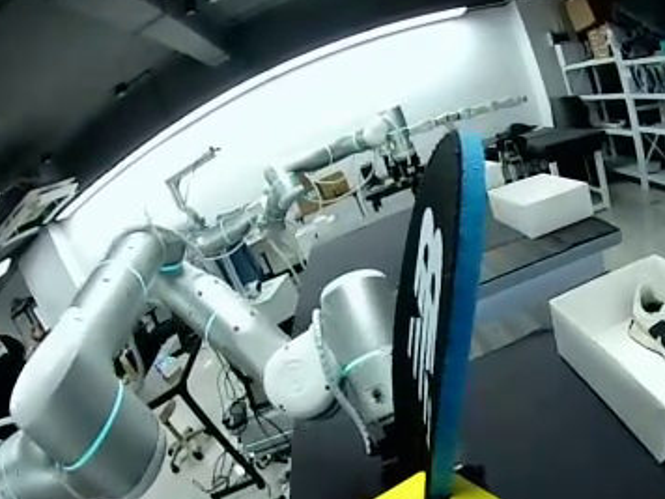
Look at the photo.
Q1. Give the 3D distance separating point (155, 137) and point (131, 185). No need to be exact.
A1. 0.8 m

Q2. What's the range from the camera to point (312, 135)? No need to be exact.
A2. 4.6 m

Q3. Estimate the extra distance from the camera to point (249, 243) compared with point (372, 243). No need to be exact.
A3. 2.2 m

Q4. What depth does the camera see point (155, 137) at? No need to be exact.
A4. 4.5 m

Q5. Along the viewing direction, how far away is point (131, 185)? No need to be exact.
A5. 4.8 m

